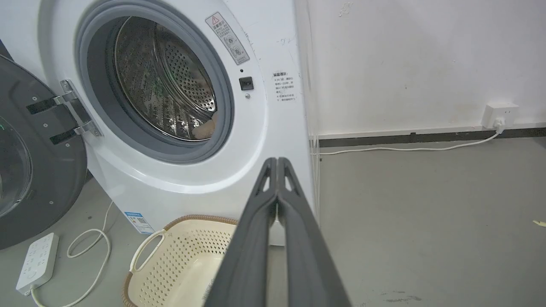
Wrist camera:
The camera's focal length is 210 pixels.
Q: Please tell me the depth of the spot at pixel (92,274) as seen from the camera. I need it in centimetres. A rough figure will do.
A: Approximately 64 cm.
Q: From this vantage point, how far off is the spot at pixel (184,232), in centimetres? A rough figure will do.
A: It's roughly 58 cm from the lens.
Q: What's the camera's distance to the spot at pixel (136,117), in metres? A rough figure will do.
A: 0.54 m, roughly.
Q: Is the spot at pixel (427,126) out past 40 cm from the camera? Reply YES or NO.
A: YES.
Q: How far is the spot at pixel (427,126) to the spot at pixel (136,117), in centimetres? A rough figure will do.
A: Best guess: 103 cm.
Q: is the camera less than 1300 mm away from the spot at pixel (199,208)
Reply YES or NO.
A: YES.
